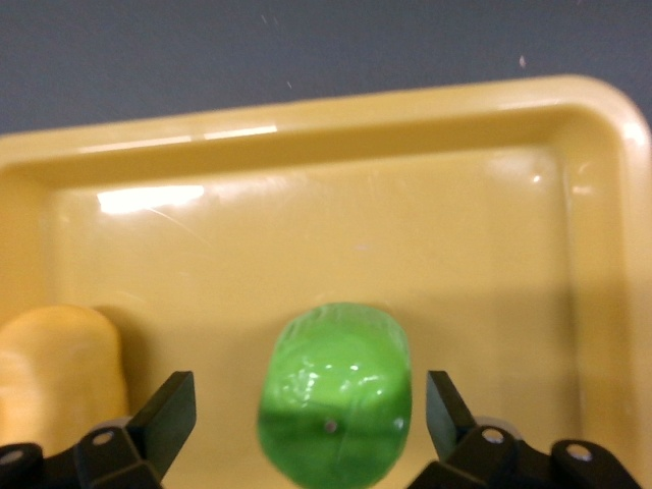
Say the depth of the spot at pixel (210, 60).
8.3 inches.

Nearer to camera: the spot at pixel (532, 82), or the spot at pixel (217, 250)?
The spot at pixel (532, 82).

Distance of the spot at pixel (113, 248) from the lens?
8.5 inches.

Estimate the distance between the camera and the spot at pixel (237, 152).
7.9 inches.

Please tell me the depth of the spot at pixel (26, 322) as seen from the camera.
7.3 inches.

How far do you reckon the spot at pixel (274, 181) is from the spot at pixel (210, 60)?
2.9 inches.

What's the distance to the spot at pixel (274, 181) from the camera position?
8.2 inches.

